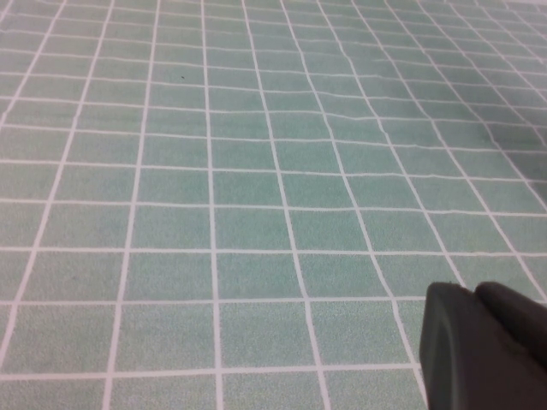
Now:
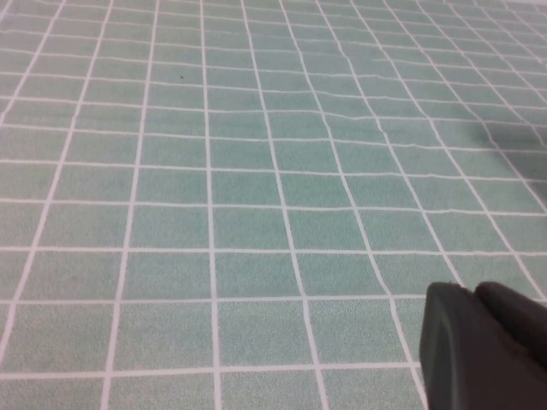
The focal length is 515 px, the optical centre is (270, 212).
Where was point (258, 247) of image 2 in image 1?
[259, 248]
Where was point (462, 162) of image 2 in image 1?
[464, 162]
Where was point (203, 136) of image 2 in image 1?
[204, 136]
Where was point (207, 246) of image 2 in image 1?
[209, 247]
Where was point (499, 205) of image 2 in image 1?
[501, 206]
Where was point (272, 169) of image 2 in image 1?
[274, 169]
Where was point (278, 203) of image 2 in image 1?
[280, 203]
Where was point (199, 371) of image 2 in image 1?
[201, 372]
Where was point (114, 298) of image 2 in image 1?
[115, 299]
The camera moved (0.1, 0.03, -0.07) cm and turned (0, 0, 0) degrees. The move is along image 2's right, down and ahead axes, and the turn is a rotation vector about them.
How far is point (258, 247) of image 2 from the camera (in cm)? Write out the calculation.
Same point in image 1: (259, 248)
Lens distortion: small
Without the rotation = (259, 248) rotated by (0, 0, 0) degrees = (259, 248)
Shift in x = 259 − 258 = 1 px, too small to triangulate
Depth ≈ 28.5 cm
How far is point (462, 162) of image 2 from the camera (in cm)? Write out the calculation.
Same point in image 1: (464, 162)
Lens distortion: small
Without the rotation = (464, 162) rotated by (0, 0, 0) degrees = (464, 162)
Shift in x = 464 − 462 = 2 px, too small to triangulate
Depth ≈ 37.8 cm
